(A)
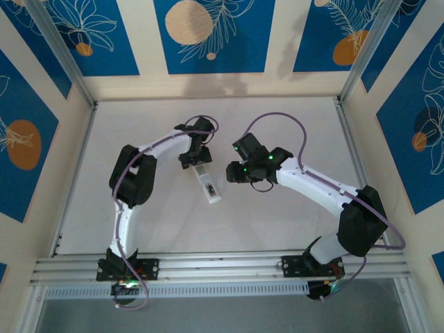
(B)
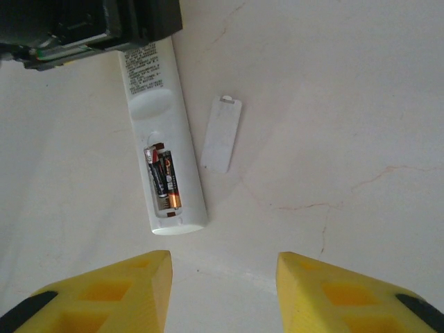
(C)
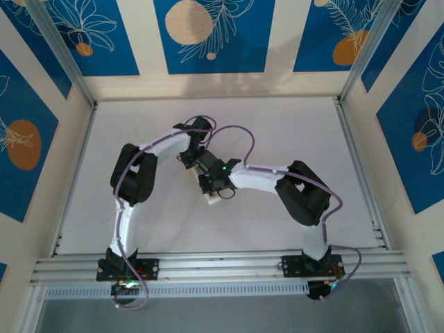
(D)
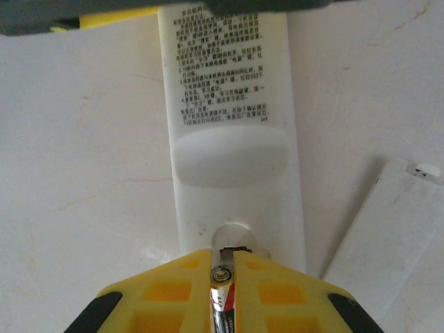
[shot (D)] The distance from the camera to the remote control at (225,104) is 3.8 inches.
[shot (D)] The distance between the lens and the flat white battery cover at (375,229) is 3.9 inches.
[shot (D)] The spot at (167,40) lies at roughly 4.0 inches from the camera.
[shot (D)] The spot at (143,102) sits 4.9 inches from the camera.
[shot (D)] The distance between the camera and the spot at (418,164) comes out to 3.7 inches.
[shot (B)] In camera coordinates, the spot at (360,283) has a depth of 2.7 inches.
